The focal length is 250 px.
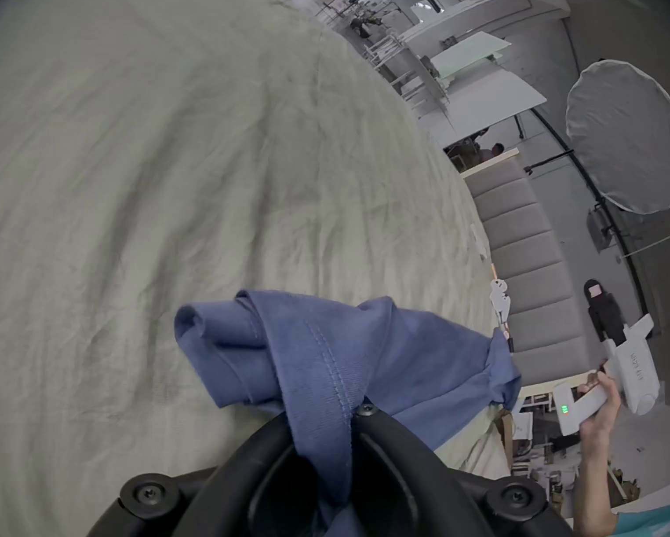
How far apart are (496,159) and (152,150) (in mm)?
1533

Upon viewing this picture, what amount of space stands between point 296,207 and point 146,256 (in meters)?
0.110

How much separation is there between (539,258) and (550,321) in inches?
11.26

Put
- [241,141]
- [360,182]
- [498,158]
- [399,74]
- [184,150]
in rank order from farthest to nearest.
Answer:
[399,74], [498,158], [360,182], [241,141], [184,150]

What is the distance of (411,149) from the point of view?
0.527 m

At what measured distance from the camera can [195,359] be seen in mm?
87

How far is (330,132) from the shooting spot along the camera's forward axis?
25.6 cm

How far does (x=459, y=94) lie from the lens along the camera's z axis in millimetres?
2701

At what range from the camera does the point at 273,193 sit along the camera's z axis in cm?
16.5

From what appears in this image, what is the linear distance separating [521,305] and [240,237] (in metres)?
1.150

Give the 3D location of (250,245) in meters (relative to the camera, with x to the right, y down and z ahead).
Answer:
(-0.048, -0.014, 0.138)

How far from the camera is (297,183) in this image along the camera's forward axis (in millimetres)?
187

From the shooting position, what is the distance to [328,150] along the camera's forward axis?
0.783 feet

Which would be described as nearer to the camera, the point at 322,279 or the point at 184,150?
the point at 184,150

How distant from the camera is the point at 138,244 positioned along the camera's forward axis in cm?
9.0

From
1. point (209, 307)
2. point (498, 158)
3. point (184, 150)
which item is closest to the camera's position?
point (209, 307)

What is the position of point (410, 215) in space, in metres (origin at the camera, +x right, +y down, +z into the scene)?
(0.110, -0.078, 0.351)

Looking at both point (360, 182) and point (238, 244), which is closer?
point (238, 244)

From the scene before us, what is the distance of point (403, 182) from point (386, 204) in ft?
0.390

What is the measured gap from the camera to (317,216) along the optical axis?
19.2 centimetres

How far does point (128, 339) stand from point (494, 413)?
689 millimetres

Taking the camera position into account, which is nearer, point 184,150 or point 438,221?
point 184,150

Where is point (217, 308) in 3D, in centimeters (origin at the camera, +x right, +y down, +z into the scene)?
(-4.6, 1.5, 9.0)
